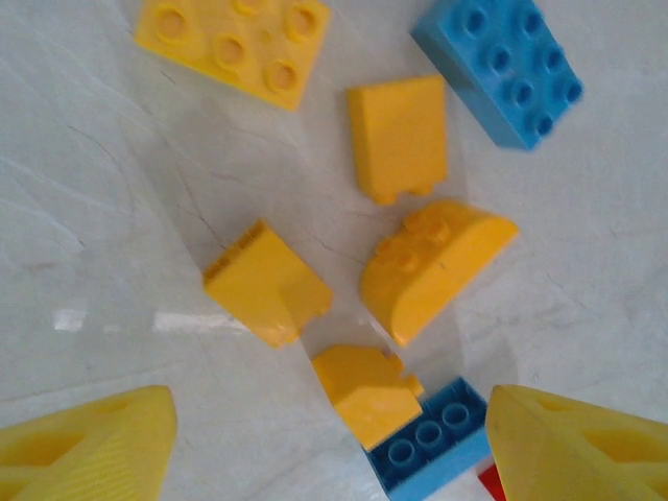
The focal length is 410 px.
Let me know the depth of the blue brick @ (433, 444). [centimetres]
19.1
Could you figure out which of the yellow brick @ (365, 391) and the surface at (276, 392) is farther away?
surface at (276, 392)
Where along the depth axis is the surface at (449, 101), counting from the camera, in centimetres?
16.2
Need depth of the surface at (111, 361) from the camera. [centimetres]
15.4
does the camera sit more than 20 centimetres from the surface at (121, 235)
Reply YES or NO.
NO
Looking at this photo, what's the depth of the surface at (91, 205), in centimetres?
13.5
